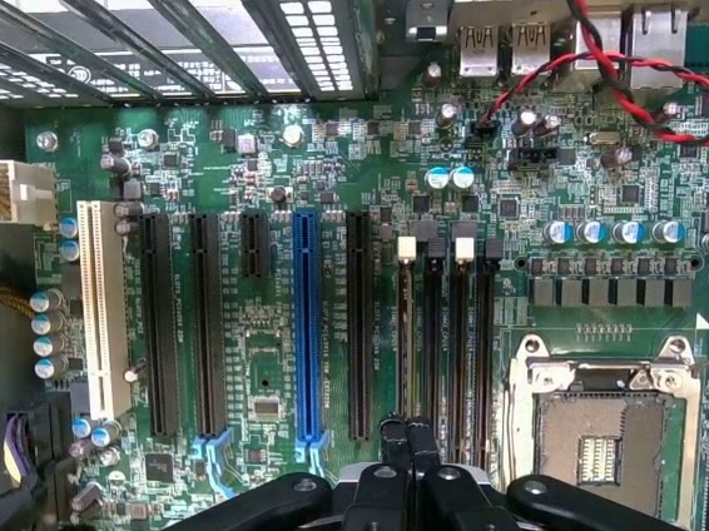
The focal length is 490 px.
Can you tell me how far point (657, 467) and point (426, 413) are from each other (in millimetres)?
94

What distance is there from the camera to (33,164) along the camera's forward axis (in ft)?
0.623

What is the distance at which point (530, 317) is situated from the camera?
7.56 inches

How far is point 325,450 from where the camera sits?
0.660 feet

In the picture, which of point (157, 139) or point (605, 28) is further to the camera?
point (157, 139)

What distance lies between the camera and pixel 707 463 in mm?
191

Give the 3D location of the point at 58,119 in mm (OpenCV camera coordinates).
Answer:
(-119, -59, 200)

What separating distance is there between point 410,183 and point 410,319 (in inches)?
2.09

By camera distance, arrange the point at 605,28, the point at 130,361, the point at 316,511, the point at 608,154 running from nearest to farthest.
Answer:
the point at 316,511
the point at 605,28
the point at 608,154
the point at 130,361

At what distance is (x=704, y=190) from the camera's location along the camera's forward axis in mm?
185

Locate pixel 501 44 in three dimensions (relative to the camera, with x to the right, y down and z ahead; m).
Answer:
(0.052, -0.078, 0.176)

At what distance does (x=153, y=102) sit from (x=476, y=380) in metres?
0.168

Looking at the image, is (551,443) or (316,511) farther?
(551,443)

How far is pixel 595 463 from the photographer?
0.193 m

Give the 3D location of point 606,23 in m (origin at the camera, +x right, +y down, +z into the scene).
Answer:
(0.080, -0.077, 0.157)

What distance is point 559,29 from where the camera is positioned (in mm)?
167

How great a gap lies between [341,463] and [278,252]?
0.300 feet

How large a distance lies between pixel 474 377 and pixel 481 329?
0.064ft

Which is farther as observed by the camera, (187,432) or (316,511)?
(187,432)

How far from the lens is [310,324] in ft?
0.630

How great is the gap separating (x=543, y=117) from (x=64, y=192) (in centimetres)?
19.2

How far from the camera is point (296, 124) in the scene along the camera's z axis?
0.632 ft

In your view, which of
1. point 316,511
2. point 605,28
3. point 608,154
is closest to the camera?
point 316,511
